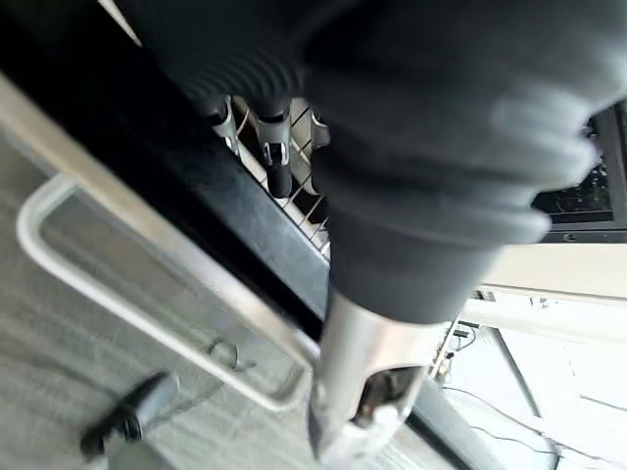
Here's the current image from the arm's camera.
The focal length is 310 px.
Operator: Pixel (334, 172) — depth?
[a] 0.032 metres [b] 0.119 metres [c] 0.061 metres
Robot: c
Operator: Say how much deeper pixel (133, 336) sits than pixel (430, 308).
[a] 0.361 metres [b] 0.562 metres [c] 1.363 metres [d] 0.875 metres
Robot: b
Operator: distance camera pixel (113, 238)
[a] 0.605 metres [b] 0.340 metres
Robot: a
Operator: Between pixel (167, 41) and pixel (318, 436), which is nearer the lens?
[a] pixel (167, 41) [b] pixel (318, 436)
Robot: a
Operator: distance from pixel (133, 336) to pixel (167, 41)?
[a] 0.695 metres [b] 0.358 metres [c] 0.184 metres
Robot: a
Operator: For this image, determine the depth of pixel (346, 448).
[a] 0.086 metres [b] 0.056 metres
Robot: a
